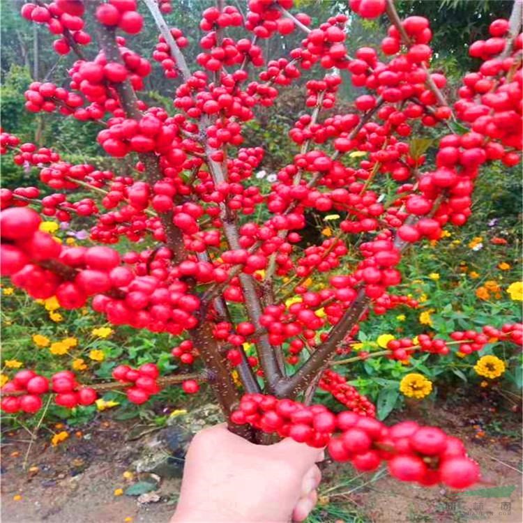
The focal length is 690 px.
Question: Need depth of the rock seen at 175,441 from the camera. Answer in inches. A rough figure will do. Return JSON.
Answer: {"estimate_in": 45}

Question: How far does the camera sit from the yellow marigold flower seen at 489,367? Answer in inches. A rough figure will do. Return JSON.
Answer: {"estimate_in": 42}

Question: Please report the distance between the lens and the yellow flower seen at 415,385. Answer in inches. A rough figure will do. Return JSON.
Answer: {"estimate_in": 41}

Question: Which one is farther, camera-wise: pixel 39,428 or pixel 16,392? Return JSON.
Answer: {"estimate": "pixel 39,428"}

